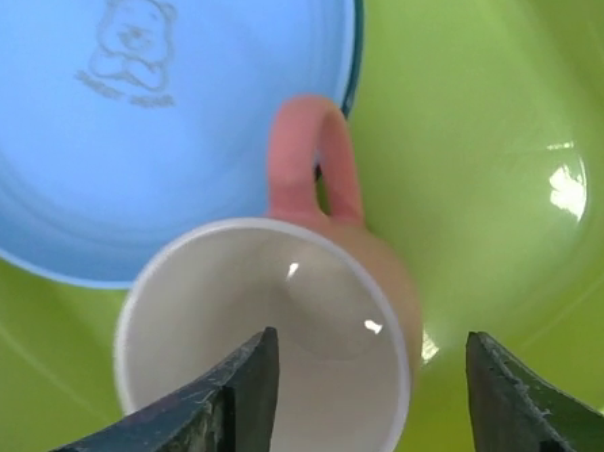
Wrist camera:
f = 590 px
Give the horizontal offset in the image from the fingertips to the plate at x=83, y=83. Give it in cm. No need to be exact. 12 left
how far away is the mug at x=331, y=371 from the camera in this shot
Give it in cm. No need to be exact. 22
Do I correct left or right to get aligned with the tray at x=572, y=111? right
would 30 cm of forward travel leave the gripper short of the tray at x=572, y=111
(yes/no) No.
Please say if the mug at x=331, y=371 is on the left or right of the tool. left
Please tell me the depth of the plate at x=83, y=83 as seen from the camera. Give it in cm. No need to be exact. 25
